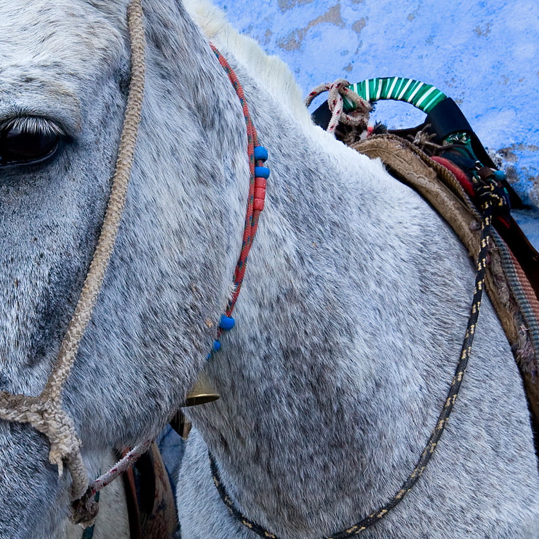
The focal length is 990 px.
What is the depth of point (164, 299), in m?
0.705
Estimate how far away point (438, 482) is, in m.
0.917
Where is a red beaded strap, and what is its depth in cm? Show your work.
Location: (253, 193)
Endpoints: (219, 347), (227, 59)
Apparent span = sqrt((227 - 219)**2 + (347 - 59)**2) = 288 px
Real span ~ 22.9 cm
Depth = focal length * real span / apparent span = 990 * 22.9 / 288 = 78.7 cm
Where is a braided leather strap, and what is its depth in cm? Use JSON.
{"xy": [487, 215], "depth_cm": 107.7}
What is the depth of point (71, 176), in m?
0.670
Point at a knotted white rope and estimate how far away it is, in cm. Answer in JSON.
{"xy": [75, 332], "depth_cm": 66.1}
